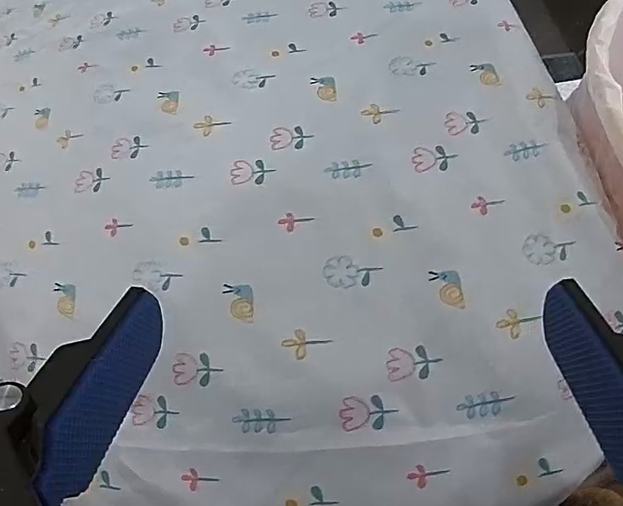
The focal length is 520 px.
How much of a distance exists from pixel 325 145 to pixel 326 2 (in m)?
0.12

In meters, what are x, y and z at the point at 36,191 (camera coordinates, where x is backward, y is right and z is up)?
(-0.283, -0.169, 0.030)

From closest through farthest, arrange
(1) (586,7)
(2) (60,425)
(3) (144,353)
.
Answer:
(2) (60,425)
(3) (144,353)
(1) (586,7)

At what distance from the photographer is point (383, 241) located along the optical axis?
24.8cm

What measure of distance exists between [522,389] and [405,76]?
187 mm

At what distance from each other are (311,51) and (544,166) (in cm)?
15.7

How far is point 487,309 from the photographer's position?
0.749 feet

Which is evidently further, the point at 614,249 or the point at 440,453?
the point at 614,249

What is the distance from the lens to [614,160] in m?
0.24

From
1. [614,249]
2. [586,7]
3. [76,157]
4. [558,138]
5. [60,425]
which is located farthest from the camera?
[586,7]

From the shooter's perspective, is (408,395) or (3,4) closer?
(408,395)

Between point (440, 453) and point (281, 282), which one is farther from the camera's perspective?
point (281, 282)

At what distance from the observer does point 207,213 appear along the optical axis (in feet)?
0.87

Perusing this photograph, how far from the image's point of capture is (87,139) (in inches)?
11.61

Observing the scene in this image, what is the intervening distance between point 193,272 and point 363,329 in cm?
8.7

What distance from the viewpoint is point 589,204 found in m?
0.24

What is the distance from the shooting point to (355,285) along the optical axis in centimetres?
24.1

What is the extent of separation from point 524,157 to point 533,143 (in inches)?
0.43

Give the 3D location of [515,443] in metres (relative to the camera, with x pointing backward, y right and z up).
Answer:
(-0.203, 0.085, -0.087)

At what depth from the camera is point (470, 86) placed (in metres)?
0.28

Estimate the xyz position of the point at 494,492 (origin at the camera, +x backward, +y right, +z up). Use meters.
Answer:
(-0.196, 0.074, -0.107)

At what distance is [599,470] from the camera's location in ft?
0.66

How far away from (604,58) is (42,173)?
342mm
